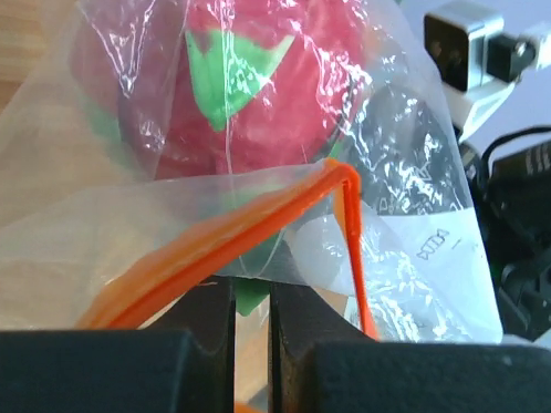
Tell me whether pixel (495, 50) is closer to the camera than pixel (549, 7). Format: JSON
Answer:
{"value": true}
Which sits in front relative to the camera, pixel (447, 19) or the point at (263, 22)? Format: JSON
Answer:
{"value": "point at (263, 22)"}
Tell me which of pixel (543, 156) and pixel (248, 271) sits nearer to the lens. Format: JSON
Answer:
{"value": "pixel (248, 271)"}
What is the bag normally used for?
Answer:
Holding and storing things
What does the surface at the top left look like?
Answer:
It looks like light brown wood.
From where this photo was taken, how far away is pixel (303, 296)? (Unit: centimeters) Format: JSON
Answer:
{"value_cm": 9.5}
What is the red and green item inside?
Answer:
A clear plastic bag
